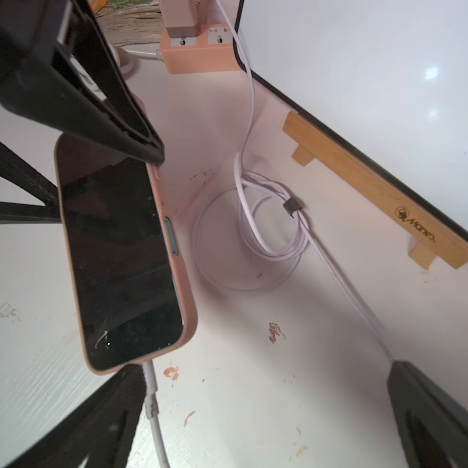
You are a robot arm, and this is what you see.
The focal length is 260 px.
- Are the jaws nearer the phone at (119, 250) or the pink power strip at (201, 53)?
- The phone
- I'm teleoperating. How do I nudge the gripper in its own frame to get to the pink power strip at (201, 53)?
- Left by 3.4 inches / up by 5.1 inches / forward by 13.8 inches
